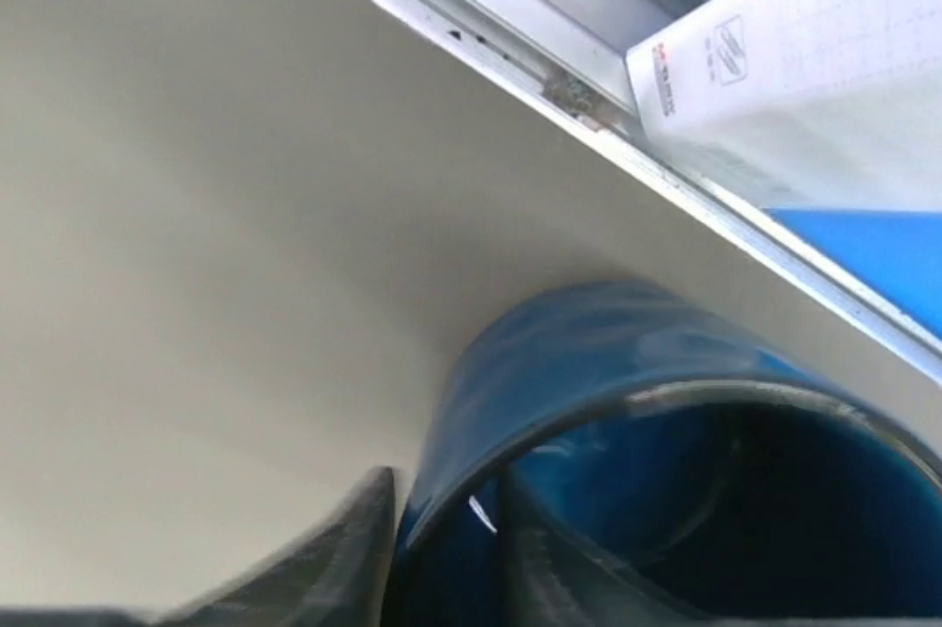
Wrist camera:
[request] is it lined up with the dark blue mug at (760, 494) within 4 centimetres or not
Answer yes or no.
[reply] no
